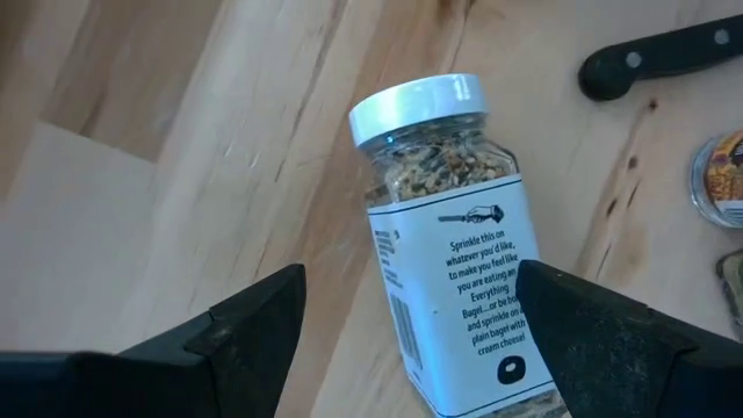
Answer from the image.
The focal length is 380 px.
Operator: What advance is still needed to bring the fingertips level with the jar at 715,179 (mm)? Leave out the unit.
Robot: 47
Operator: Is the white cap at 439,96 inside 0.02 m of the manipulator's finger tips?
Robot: No.
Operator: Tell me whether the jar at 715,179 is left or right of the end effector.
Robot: right
